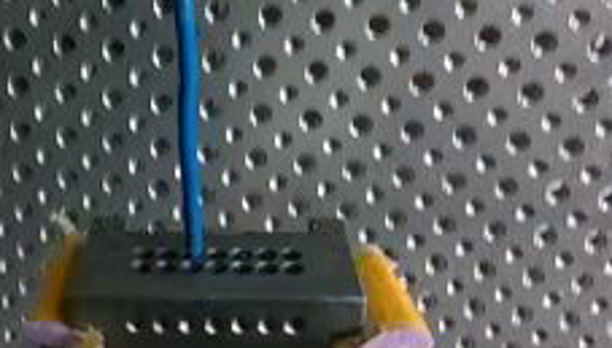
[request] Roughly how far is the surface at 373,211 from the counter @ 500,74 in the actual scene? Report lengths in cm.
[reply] I get 7.6 cm.
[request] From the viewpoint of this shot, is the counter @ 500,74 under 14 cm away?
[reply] no
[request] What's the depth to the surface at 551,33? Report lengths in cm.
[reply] 30.8 cm or so.
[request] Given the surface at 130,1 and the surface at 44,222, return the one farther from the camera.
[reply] The surface at 44,222 is deeper.
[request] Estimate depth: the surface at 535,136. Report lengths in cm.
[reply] Estimated at 32.8 cm.
